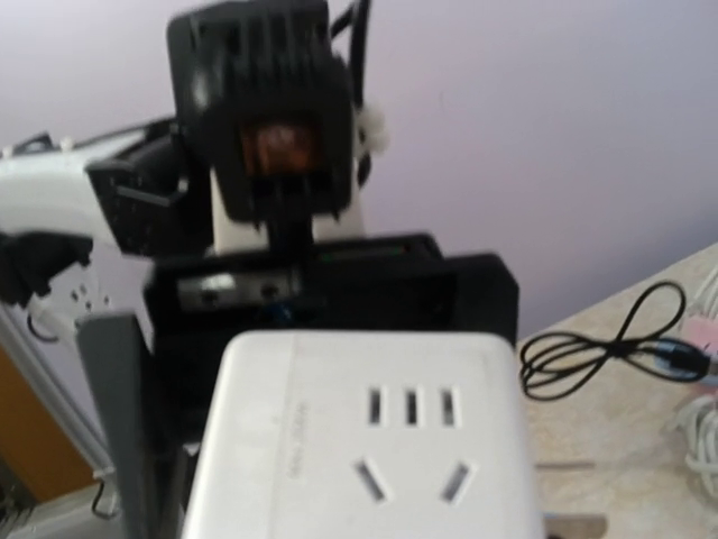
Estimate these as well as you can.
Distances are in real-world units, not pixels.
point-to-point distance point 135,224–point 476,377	9.2 inches
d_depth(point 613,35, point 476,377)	20.2 inches
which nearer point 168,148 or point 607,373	point 168,148
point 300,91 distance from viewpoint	4.9 inches
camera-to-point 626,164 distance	26.4 inches
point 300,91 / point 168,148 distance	7.4 inches
